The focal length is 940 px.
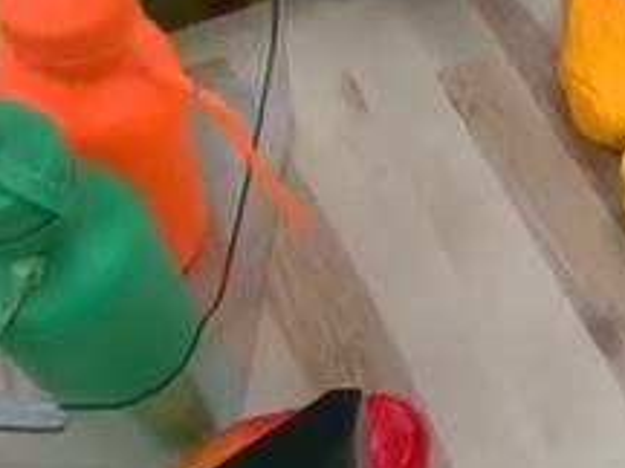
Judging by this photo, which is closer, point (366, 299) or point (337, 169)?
point (366, 299)

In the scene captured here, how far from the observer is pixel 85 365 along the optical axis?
1.133 ft

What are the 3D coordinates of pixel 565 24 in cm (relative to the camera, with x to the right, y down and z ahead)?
(14.1, -11.6, 51.0)

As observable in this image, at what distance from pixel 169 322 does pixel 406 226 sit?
17.7 centimetres

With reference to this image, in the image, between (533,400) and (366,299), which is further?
(366,299)

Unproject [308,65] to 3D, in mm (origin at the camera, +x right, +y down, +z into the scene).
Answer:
(0, -101, 573)

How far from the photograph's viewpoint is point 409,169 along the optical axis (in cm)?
52.0

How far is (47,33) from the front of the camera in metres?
0.36

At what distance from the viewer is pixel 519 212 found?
1.620 feet

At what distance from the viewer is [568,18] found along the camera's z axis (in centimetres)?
51.0

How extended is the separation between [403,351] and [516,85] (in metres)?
0.18

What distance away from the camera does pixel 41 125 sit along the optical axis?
0.32 meters

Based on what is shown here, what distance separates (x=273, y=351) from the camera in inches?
18.59

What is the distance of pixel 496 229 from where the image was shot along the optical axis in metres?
0.49

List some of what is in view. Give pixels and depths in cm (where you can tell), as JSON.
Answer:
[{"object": "green bottle", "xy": [53, 264], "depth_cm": 33.7}, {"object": "orange bottle", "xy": [96, 91], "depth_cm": 38.3}, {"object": "clear container", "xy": [253, 114]}]

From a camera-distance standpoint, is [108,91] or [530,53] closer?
[108,91]

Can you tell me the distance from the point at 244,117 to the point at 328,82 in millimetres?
53

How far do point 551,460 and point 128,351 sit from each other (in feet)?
0.65
